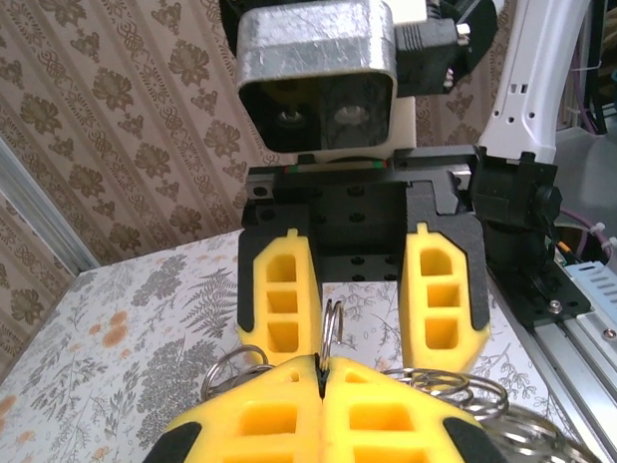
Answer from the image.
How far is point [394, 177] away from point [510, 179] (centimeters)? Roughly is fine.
About 29 cm.
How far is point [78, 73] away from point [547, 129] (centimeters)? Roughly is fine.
About 68 cm.
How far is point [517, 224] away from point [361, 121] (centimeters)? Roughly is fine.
About 34 cm.
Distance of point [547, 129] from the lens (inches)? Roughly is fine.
About 14 in.
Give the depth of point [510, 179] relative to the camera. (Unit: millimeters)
About 379 mm.
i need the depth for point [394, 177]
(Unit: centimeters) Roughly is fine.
About 15 cm.
